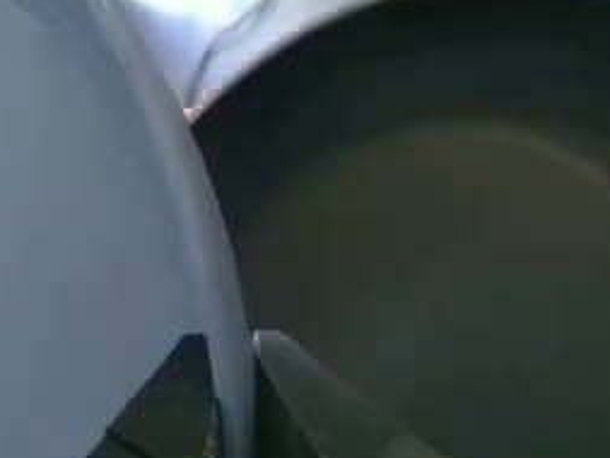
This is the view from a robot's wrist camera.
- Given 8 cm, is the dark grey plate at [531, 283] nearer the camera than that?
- No
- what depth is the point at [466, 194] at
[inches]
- 8.5 in
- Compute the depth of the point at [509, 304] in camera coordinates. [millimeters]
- 202 mm
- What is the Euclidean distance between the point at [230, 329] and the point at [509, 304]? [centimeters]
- 12.6 cm
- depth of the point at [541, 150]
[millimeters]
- 208 mm
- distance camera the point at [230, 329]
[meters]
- 0.090 m
